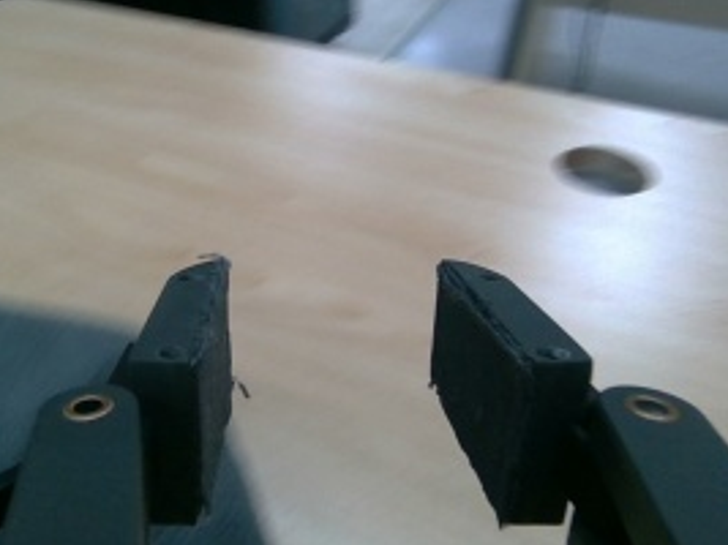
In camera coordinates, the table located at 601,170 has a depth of 36 centimeters.
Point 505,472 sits 8 centimeters from the camera.
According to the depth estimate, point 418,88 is 42 centimeters from the camera.
